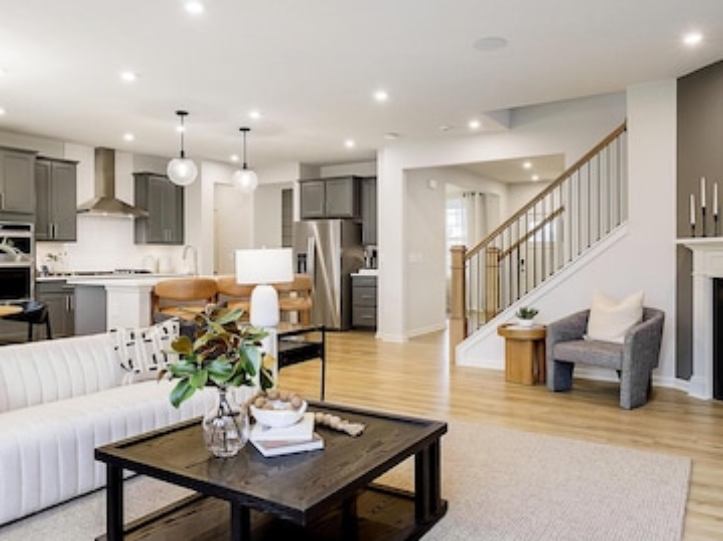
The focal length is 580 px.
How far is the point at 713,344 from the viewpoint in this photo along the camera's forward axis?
4629mm

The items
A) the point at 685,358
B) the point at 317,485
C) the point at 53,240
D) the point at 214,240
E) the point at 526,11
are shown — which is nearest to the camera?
the point at 317,485

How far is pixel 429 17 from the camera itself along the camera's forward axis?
3.61 metres

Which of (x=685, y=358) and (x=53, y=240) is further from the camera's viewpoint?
(x=53, y=240)

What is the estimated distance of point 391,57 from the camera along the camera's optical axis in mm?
4346

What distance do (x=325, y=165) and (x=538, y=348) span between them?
5.41 meters

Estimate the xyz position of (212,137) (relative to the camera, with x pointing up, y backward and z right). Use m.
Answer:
(1.68, -7.30, -1.88)

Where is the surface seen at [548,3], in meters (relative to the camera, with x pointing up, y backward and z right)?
(1.60, -3.41, 1.12)

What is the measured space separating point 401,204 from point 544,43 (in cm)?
379

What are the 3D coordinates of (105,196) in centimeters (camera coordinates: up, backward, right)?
(101, -780, -343)

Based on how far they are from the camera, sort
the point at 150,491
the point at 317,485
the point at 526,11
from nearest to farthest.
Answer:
the point at 317,485, the point at 150,491, the point at 526,11

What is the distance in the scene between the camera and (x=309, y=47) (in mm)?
4107

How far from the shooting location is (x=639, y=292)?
5.07 metres

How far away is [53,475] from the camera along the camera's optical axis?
2.60 meters

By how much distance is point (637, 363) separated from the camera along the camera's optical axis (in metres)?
4.42

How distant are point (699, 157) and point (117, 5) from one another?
4503 millimetres

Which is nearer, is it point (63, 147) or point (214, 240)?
point (63, 147)

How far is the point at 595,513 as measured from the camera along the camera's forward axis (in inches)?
103

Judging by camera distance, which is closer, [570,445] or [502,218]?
[570,445]

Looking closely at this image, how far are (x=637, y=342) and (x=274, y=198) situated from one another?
23.2 ft

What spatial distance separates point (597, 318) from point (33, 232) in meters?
6.28

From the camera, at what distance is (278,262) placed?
12.2 ft

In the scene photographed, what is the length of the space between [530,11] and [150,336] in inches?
121
